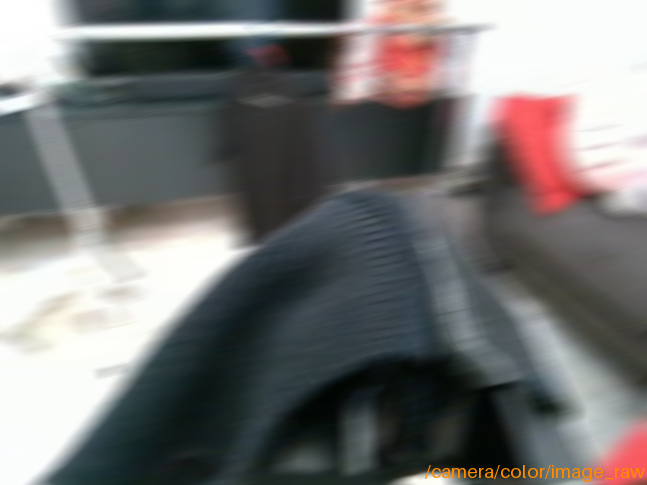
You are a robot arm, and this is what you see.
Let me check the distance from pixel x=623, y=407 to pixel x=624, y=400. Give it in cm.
2.7

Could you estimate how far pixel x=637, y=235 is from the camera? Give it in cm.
94.2

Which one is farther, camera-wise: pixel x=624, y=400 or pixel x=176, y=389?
pixel x=624, y=400

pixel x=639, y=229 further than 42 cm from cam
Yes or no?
yes

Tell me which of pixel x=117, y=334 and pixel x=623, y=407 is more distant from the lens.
pixel x=117, y=334

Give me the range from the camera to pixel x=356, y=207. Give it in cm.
6.4

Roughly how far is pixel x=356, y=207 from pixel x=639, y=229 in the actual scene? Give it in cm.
115.6

